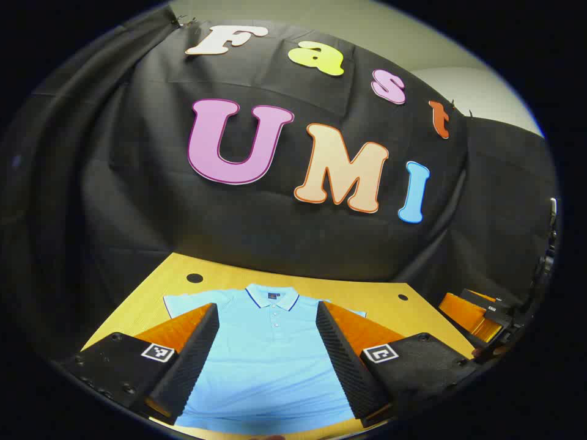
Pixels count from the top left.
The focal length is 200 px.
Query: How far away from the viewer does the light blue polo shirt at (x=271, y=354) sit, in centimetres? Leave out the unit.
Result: 31.6
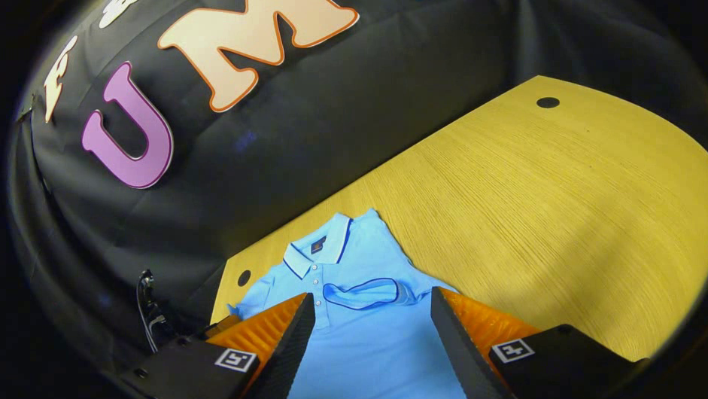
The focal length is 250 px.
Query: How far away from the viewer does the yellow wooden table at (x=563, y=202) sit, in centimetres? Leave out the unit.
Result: 22.0
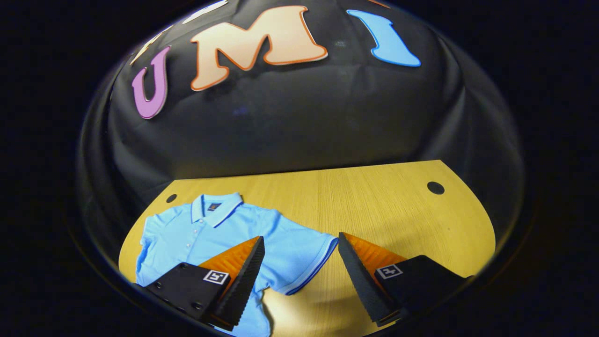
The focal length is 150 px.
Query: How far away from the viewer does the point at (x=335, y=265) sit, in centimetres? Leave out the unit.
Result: 17.1
